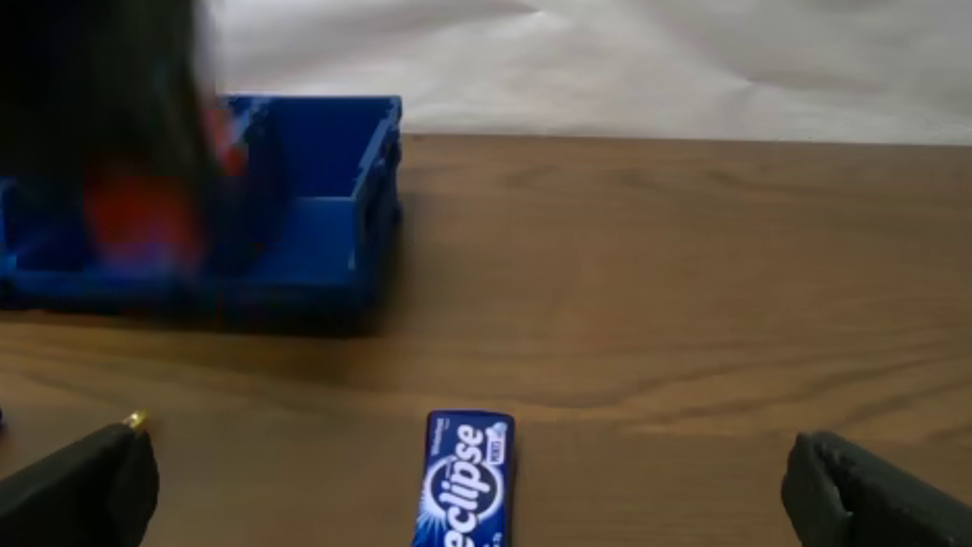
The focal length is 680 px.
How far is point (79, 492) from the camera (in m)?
0.08
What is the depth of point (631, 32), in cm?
55.7
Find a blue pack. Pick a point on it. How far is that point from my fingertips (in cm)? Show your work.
Where the fingertips would meet: at (479, 432), depth: about 9.9 cm
Blue pack: at (465, 514), depth: about 24.6 cm
Forward = object depth - fingertip depth = 24.6 - 9.9 = 14.7 cm
Right of the fingertips: about -0.5 cm
Down from the fingertips: about 7.5 cm
Distance = sqrt(forward^2 + right^2 + down^2) = sqrt(14.7^2 + (-0.5)^2 + 7.5^2) = 16.5 cm
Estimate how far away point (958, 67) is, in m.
0.57
